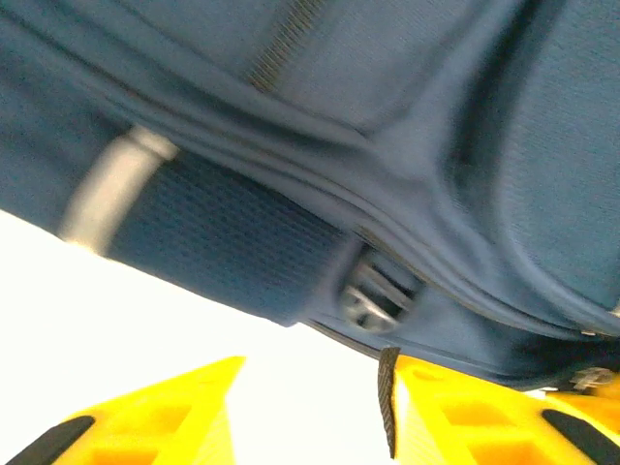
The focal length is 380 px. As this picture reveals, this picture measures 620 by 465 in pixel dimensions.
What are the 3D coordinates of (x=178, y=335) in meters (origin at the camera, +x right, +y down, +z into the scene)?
(-0.053, 0.042, 0.152)

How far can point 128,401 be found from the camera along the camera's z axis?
2.72 inches

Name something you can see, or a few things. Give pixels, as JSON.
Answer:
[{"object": "small metal fitting", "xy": [373, 302]}]

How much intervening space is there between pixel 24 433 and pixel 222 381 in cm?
11.5

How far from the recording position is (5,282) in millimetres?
131

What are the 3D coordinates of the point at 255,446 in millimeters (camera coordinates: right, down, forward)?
(-25, 95, 167)

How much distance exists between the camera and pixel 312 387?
173 millimetres

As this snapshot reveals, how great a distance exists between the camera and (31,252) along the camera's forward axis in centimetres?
13.2

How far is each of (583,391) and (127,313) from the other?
198 mm

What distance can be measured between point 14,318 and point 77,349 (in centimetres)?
2.3

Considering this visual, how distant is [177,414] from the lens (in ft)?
0.24

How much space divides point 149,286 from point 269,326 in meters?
0.05

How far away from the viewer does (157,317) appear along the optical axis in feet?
0.49

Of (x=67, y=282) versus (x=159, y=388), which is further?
(x=67, y=282)

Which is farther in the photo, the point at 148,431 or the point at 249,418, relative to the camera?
the point at 249,418

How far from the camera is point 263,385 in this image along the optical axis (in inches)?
6.50

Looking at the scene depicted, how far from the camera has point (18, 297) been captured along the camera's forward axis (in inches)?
5.23
